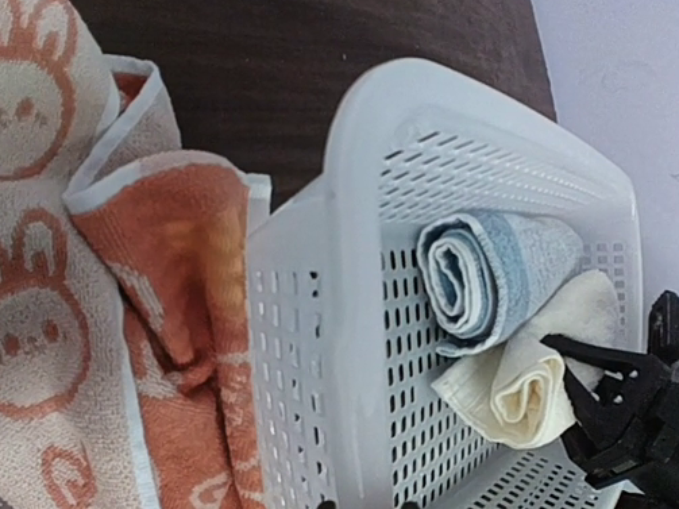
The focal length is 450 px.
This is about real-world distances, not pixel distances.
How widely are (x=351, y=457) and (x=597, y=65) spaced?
0.60 m

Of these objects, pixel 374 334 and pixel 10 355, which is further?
pixel 10 355

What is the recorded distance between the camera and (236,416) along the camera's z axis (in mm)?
177

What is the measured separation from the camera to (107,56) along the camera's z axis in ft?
0.49

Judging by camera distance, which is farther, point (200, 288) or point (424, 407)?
point (424, 407)

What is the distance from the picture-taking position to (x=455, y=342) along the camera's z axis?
0.26 metres

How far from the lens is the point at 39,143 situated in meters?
0.13

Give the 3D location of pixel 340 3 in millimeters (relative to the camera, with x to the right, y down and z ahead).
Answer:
(-1, -149, 243)

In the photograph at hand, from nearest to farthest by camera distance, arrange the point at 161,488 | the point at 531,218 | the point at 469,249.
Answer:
1. the point at 161,488
2. the point at 469,249
3. the point at 531,218

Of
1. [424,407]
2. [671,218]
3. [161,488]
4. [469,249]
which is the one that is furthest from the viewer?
[671,218]

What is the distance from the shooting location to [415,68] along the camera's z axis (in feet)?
0.34

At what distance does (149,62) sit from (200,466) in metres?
0.17

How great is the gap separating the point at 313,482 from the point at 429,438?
6.55 inches

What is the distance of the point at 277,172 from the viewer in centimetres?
20.8

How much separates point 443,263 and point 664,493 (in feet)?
0.65

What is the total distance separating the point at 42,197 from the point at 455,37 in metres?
0.32

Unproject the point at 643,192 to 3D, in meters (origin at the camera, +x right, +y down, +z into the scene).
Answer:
(0.373, -0.083, 0.472)

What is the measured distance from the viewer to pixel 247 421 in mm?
182

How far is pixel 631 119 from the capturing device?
470 mm

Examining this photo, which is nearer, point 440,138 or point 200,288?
point 440,138

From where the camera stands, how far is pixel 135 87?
0.16m

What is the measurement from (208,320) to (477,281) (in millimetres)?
140

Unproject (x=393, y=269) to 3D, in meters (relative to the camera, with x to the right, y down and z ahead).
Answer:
(0.030, 0.008, 0.248)
